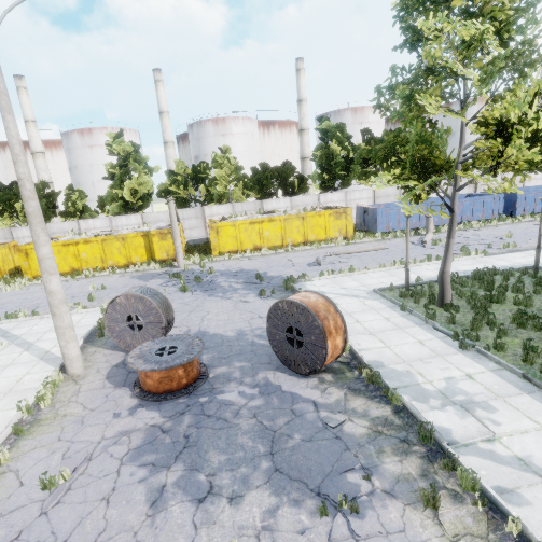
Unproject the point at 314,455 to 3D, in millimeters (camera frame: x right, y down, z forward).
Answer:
(795, 3435, 6346)

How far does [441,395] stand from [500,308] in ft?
20.7

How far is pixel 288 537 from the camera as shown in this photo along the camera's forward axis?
15.8 ft

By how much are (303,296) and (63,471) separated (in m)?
6.26

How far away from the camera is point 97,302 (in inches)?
696

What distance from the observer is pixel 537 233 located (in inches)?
961

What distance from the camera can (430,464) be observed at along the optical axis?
5.94 meters

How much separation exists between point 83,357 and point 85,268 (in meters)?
16.6

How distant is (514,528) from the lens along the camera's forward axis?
15.3 feet

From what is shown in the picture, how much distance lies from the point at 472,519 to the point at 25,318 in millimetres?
18132

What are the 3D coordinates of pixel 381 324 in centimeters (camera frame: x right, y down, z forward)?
(375, 184, 1180)

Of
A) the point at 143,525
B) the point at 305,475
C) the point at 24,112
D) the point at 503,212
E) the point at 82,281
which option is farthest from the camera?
the point at 24,112

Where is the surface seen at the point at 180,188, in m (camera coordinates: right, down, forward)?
(-9.67, -8.78, 36.63)

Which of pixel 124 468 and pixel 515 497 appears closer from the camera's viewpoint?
pixel 515 497

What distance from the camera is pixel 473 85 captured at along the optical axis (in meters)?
10.1

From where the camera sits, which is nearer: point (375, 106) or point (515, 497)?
point (515, 497)

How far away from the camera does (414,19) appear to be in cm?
1136

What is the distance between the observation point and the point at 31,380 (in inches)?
395

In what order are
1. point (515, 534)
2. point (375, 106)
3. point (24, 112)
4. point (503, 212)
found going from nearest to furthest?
1. point (515, 534)
2. point (375, 106)
3. point (503, 212)
4. point (24, 112)

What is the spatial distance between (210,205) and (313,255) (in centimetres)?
1555

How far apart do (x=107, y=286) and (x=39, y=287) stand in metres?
5.59

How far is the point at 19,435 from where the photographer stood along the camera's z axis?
7.57m

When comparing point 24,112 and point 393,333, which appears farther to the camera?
point 24,112
